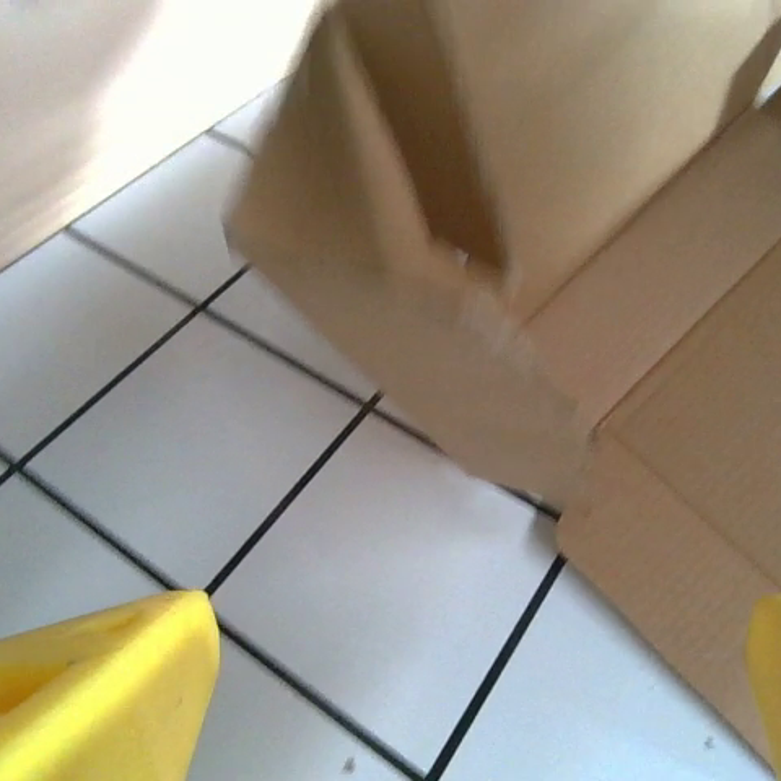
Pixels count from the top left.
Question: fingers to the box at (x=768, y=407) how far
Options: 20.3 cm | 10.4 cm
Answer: 20.3 cm

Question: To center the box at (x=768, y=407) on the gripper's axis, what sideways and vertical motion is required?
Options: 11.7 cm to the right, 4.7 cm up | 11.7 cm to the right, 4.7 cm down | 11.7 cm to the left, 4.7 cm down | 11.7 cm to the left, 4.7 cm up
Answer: 11.7 cm to the right, 4.7 cm down

